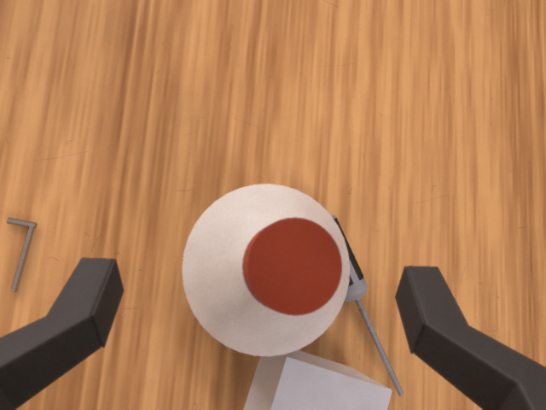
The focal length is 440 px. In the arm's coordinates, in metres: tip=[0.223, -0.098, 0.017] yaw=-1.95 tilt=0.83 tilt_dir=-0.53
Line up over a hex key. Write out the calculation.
Hex key: at (25, 248)
Where the gripper would land, going straight down: (260, 278)
Offset right in the image ≈ -0.112 m
Offset up in the image ≈ 0.013 m
Image right, in the arm's axes = (cos(yaw), sin(yaw)) = (cos(-1.95), sin(-1.95)) = (-0.370, -0.929)
Image up, in the arm's axes = (-sin(yaw), cos(yaw)) = (0.929, -0.370)
Move = offset right × image right + offset up × image up = -0.112 × (-0.370, -0.929) + 0.013 × (0.929, -0.370) = (0.054, 0.099) m
New position = tip + move = (0.223, -0.098) + (0.054, 0.099) = (0.277, 0.001) m
Distance to move = √(0.054² + 0.099²) = 0.113 m
Lined up before moving (within 0.02 m)? 0.113 ≥ 0.02, so no
